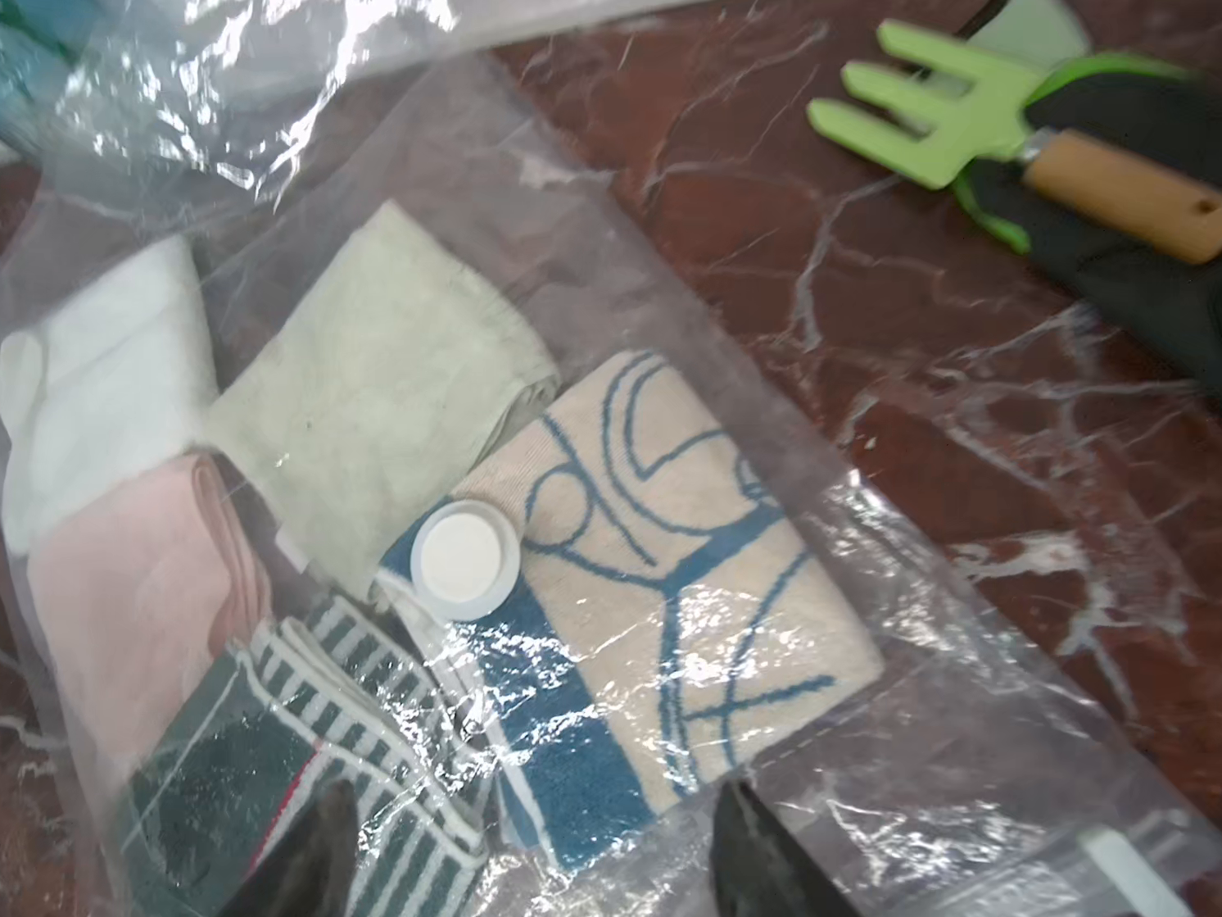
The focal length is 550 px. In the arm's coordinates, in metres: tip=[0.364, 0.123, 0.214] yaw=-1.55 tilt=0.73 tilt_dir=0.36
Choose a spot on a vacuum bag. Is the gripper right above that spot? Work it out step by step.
Vacuum bag: pixel (898, 759)
Spot straight below the gripper: (644, 685)
Error right in the image ≈ 0.112 m
Error up in the image ≈ -0.030 m
Image right, in the arm's axes = (cos(yaw), sin(yaw)) = (cos(-1.55), sin(-1.55)) = (0.021, -1.000)
Image up, in the arm's axes = (-sin(yaw), cos(yaw)) = (1.000, 0.021)
Move = error right × image right + error up × image up = 0.112 × (0.021, -1.000) + (-0.030) × (1.000, 0.021) = (-0.028, -0.113) m
Goal = tip + move = (0.364, 0.123) + (-0.028, -0.113) = (0.336, 0.010) m
Length of the move = √((-0.028)² + (-0.113)²) = 0.116 m
Lined up (within 0.02 m)? 0.116 ≥ 0.02, so no
